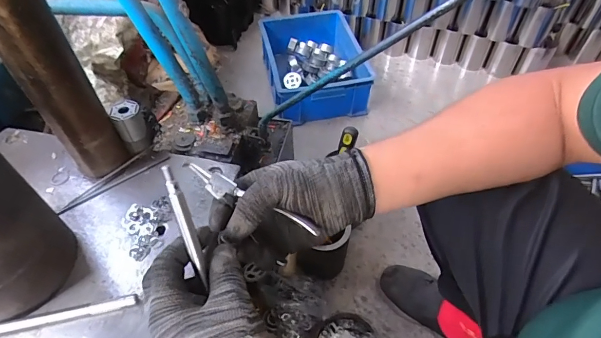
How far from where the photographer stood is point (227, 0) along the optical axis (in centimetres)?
146.8

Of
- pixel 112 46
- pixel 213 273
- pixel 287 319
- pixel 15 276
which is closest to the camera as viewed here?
pixel 213 273

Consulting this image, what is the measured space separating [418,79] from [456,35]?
0.177 meters

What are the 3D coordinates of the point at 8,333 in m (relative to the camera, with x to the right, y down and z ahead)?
(-0.296, 0.167, 0.384)

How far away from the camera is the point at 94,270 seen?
0.434 m

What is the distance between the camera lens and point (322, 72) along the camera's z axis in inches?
46.34

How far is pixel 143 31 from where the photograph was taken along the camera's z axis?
556 millimetres

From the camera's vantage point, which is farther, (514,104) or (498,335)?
(498,335)

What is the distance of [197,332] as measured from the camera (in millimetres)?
268

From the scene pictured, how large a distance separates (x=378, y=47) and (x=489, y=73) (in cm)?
107.2

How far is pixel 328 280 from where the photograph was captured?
0.872m

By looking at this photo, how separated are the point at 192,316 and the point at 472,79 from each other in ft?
4.416

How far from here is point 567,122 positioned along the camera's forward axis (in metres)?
0.370

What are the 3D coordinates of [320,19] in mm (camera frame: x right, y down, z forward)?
(69, -535, 1385)

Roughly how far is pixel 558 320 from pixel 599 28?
132.9 centimetres

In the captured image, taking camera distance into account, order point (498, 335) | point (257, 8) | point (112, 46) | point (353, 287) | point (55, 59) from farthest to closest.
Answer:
point (257, 8) > point (353, 287) > point (112, 46) > point (498, 335) > point (55, 59)

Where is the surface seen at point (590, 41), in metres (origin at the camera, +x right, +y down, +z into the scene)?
(0.978, -0.430, 1.321)

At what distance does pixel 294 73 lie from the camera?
118.0 centimetres

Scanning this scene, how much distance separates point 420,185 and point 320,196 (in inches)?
4.26

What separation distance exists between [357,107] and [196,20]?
0.659 m

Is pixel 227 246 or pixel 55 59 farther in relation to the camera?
pixel 55 59

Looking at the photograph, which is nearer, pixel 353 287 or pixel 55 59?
pixel 55 59

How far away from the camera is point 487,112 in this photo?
38.9 cm
